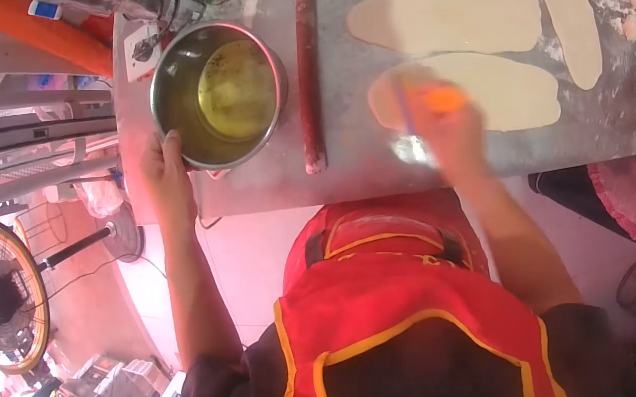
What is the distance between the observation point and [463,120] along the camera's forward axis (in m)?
0.30

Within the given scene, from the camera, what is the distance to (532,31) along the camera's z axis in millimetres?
369

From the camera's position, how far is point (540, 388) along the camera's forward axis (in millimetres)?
142

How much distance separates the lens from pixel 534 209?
4.108 feet

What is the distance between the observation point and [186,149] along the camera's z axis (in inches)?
15.80

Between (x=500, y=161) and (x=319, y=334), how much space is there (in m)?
0.41

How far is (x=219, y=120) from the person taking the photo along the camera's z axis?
1.318ft

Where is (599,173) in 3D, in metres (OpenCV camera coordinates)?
(0.759, -0.054, 0.596)

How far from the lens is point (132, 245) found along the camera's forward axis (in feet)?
4.95

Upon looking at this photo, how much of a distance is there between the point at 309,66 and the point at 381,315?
365 millimetres

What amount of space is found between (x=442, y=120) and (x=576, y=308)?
25.5cm

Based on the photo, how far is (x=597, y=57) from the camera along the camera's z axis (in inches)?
13.69

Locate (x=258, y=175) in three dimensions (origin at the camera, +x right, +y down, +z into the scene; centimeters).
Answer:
(-10.1, -3.7, 52.4)

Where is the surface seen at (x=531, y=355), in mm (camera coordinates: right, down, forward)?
(145, 121, 168)

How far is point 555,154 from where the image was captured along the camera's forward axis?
0.42 m
